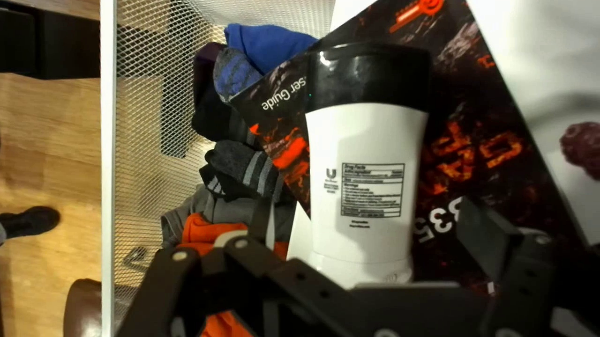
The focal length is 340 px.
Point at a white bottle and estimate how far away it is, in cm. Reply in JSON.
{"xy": [365, 149], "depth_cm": 18.8}
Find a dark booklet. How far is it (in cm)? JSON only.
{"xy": [461, 145], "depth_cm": 20.8}
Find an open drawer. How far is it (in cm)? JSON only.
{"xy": [108, 154], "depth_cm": 32.4}
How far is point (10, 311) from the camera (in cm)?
164.7
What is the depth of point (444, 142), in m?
0.208
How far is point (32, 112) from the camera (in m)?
1.340
